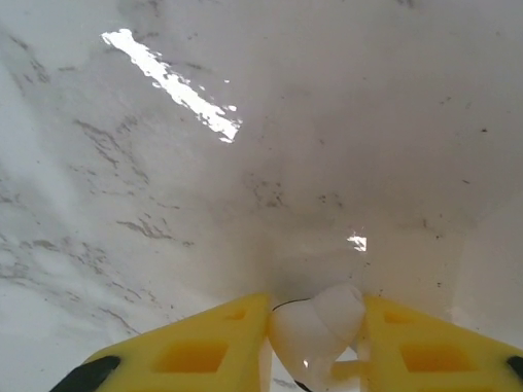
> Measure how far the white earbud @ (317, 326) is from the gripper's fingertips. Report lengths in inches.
0.4 in
